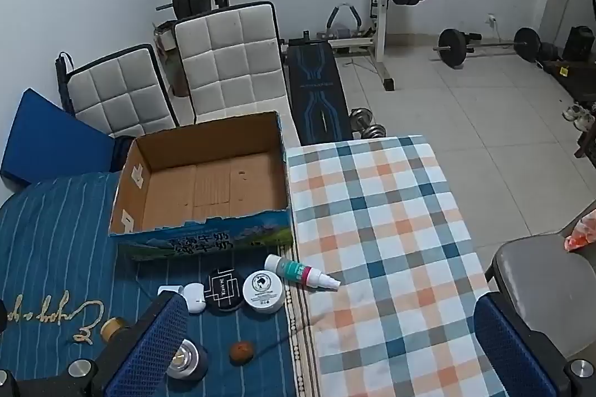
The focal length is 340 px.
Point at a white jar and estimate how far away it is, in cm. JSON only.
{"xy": [262, 290], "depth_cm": 54.5}
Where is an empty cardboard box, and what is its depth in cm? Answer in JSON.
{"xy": [204, 179], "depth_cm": 72.8}
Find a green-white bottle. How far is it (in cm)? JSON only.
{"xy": [303, 272], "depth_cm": 57.4}
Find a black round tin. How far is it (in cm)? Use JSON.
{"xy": [226, 290], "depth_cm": 55.6}
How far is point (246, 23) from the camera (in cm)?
115.8
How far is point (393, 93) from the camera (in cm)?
211.4
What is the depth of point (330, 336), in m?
0.52
